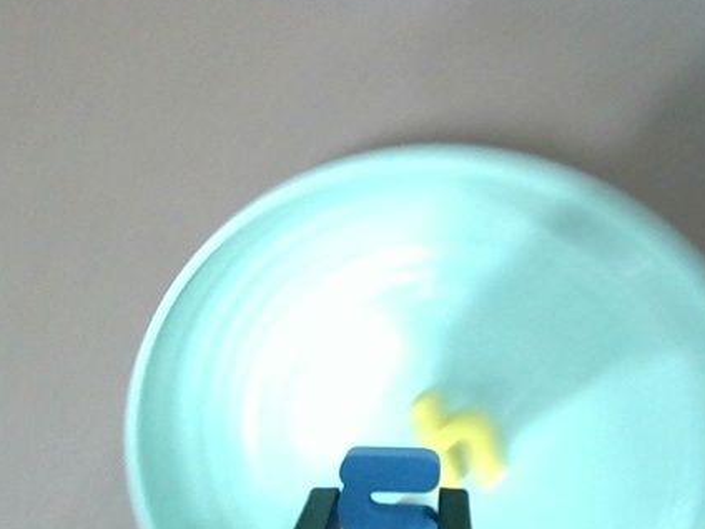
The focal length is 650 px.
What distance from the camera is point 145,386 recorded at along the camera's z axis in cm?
21.5

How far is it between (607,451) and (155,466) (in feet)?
0.492

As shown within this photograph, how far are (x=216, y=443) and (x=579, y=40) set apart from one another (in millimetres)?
176

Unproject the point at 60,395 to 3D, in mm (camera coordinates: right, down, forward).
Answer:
(-109, 50, 253)

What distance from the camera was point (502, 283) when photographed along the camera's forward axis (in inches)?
7.61

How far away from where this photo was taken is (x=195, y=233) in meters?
0.228

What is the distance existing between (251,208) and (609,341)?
0.374 ft

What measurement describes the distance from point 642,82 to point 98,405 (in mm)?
219

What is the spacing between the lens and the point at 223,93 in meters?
0.217

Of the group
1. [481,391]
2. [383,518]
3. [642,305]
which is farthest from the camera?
[481,391]

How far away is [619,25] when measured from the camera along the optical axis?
18.3 centimetres

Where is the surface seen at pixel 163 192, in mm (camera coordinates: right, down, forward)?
(-63, -24, 228)

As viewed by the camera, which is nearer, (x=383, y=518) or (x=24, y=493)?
(x=383, y=518)

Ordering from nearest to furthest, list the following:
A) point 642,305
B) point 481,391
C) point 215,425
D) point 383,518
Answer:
point 383,518 → point 642,305 → point 481,391 → point 215,425

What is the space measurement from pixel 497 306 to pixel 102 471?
166mm

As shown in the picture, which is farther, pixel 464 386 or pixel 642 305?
pixel 464 386

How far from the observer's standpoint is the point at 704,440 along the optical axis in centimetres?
17.9

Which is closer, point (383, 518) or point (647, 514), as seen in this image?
point (383, 518)

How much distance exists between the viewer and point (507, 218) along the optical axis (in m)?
0.185

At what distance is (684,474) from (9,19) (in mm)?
264

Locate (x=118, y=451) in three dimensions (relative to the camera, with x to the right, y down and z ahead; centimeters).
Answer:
(-8.8, 7.1, 25.1)

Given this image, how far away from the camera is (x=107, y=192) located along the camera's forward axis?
234mm

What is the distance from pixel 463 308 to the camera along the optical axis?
0.650 ft
